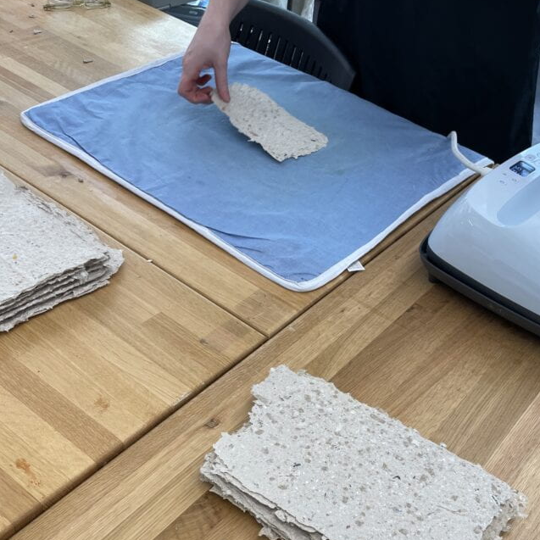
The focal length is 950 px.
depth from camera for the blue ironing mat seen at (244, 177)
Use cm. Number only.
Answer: 154.5
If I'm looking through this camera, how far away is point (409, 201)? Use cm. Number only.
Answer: 155.4
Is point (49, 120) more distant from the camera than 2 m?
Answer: No.
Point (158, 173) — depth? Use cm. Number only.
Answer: 152.7
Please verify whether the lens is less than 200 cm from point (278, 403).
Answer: Yes.
